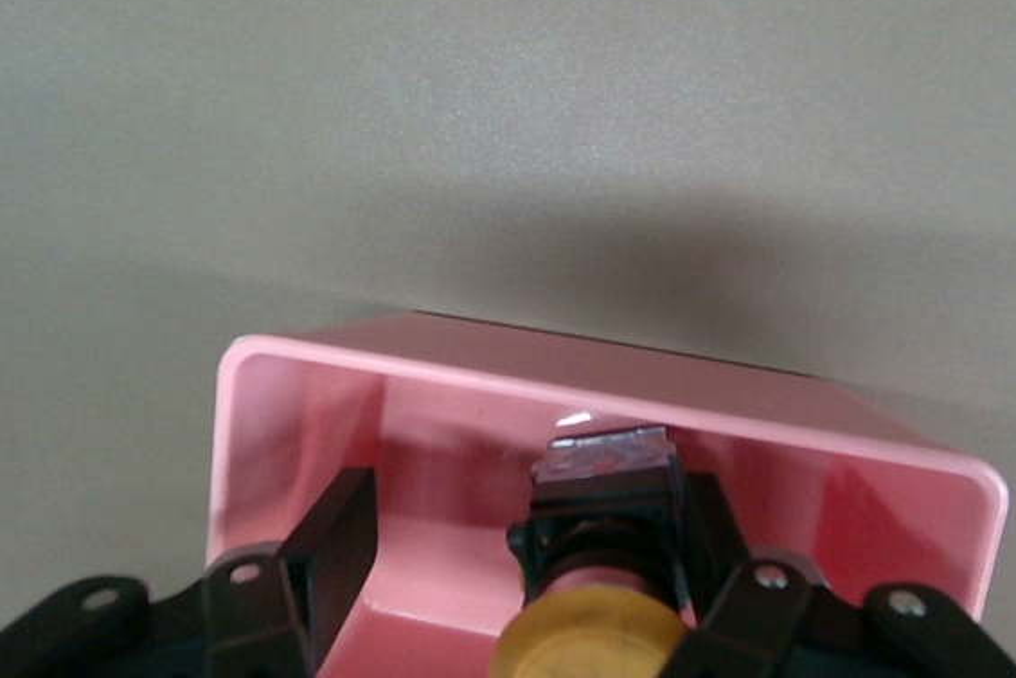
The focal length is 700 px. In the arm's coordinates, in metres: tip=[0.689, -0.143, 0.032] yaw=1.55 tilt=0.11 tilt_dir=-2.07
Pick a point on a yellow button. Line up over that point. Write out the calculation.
Yellow button: pixel (596, 628)
Spot straight below the gripper: (534, 502)
Error right in the picture ≈ 0.018 m
Error up in the picture ≈ 0.001 m
Picture right, in the arm's axes = (cos(yaw), sin(yaw)) = (cos(1.55), sin(1.55)) = (0.021, 1.000)
Picture up, in the arm's axes = (-sin(yaw), cos(yaw)) = (-1.000, 0.021)
Move = error right * picture right + error up * picture up = 0.018 * (0.021, 1.000) + 0.001 * (-1.000, 0.021) = (-0.001, 0.018) m
Goal = tip + move = (0.689, -0.143) + (-0.001, 0.018) = (0.688, -0.125) m
Distance to move = sqrt((-0.001)^2 + 0.018^2) = 0.018 m
Already lined up (within 0.02 m)? 0.018 < 0.02, so yes
